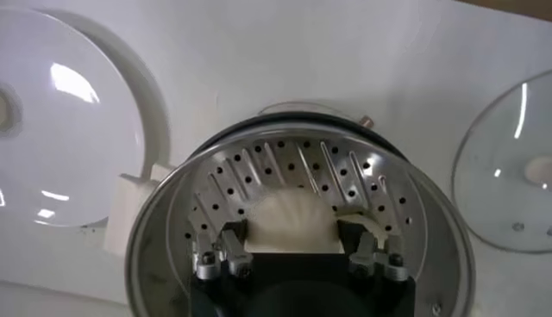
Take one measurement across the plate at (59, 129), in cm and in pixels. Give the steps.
Actual span ~ 31.1 cm
Edge pixels: (72, 28), (72, 226)
Apparent span = 226 - 28 = 198 px
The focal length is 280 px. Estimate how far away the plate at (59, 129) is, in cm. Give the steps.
Distance from the camera = focal length * actual span / apparent span = 280 * 31.1 / 198 = 44.0 cm
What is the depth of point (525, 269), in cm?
47.4
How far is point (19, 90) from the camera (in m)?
0.412
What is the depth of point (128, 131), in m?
0.418
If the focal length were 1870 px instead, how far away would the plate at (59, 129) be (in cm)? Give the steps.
Distance from the camera = focal length * actual span / apparent span = 1870 * 31.1 / 198 = 293.7 cm
